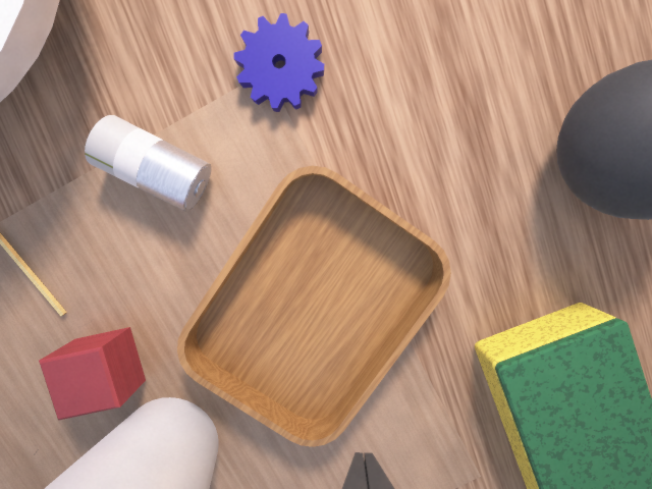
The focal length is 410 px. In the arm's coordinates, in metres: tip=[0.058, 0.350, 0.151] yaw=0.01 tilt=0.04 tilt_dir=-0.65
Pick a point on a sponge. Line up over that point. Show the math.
Sponge: at (573, 400)
Where the gripper would land: (351, 377)
Offset right in the image ≈ 0.102 m
Offset up in the image ≈ 0.003 m
Image right, in the arm's axes = (cos(yaw), sin(yaw)) = (cos(0.01), sin(0.01)) = (1.000, 0.010)
Image up, in the arm's axes = (-sin(yaw), cos(yaw)) = (-0.010, 1.000)
Move = offset right · image right + offset up · image up = 0.102 · (1.000, 0.010) + 0.003 · (-0.010, 1.000) = (0.102, 0.004) m
New position = tip + move = (0.058, 0.350) + (0.102, 0.004) = (0.160, 0.354) m
Distance to move = √(0.102² + 0.004²) = 0.102 m
Lined up already (within 0.02 m)? 0.102 ≥ 0.02, so no
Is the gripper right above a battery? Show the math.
Battery: at (147, 162)
Where the gripper would land: (351, 377)
Offset right in the image ≈ -0.094 m
Offset up in the image ≈ 0.113 m
Image right, in the arm's axes = (cos(yaw), sin(yaw)) = (cos(0.01), sin(0.01)) = (1.000, 0.010)
Image up, in the arm's axes = (-sin(yaw), cos(yaw)) = (-0.010, 1.000)
Move = offset right · image right + offset up · image up = -0.094 · (1.000, 0.010) + 0.113 · (-0.010, 1.000) = (-0.095, 0.112) m
New position = tip + move = (0.058, 0.350) + (-0.095, 0.112) = (-0.037, 0.462) m
Distance to move = √((-0.095)² + 0.112²) = 0.147 m
Lined up (within 0.02 m)? 0.147 ≥ 0.02, so no
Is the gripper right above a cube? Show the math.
Cube: at (93, 373)
Where the gripper would land: (351, 377)
Offset right in the image ≈ -0.123 m
Offset up in the image ≈ 0.015 m
Image right, in the arm's axes = (cos(yaw), sin(yaw)) = (cos(0.01), sin(0.01)) = (1.000, 0.010)
Image up, in the arm's axes = (-sin(yaw), cos(yaw)) = (-0.010, 1.000)
Move = offset right · image right + offset up · image up = -0.123 · (1.000, 0.010) + 0.015 · (-0.010, 1.000) = (-0.123, 0.014) m
New position = tip + move = (0.058, 0.350) + (-0.123, 0.014) = (-0.065, 0.364) m
Distance to move = √((-0.123)² + 0.014²) = 0.124 m
Lined up (within 0.02 m)? 0.124 ≥ 0.02, so no
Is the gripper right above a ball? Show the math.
Ball: at (611, 144)
Where the gripper would land: (351, 377)
Offset right in the image ≈ 0.097 m
Offset up in the image ≈ 0.118 m
Image right, in the arm's axes = (cos(yaw), sin(yaw)) = (cos(0.01), sin(0.01)) = (1.000, 0.010)
Image up, in the arm's axes = (-sin(yaw), cos(yaw)) = (-0.010, 1.000)
Move = offset right · image right + offset up · image up = 0.097 · (1.000, 0.010) + 0.118 · (-0.010, 1.000) = (0.096, 0.119) m
New position = tip + move = (0.058, 0.350) + (0.096, 0.119) = (0.154, 0.469) m
Distance to move = √(0.096² + 0.119²) = 0.153 m
Lined up (within 0.02 m)? 0.153 ≥ 0.02, so no
